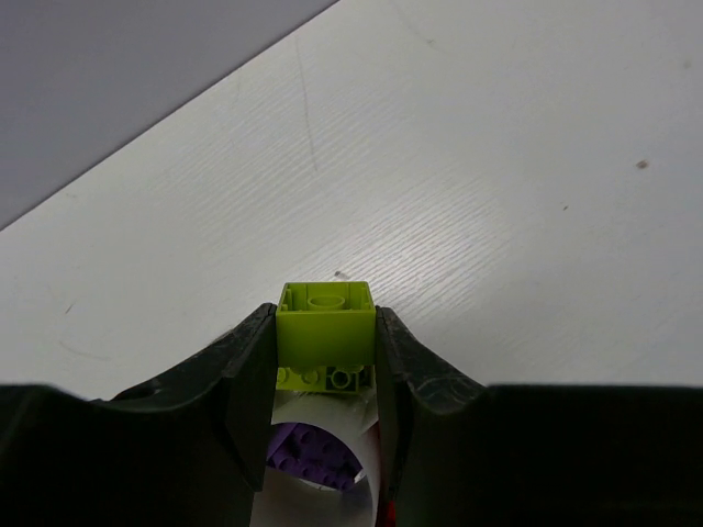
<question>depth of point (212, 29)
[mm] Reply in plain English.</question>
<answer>I'd say 285 millimeters.</answer>
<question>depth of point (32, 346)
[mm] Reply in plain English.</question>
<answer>I'd say 305 millimeters.</answer>
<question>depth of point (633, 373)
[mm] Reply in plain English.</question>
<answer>I'd say 260 millimeters.</answer>
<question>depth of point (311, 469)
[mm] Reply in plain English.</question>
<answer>I'd say 206 millimeters.</answer>
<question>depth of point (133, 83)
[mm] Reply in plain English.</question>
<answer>I'd say 283 millimeters.</answer>
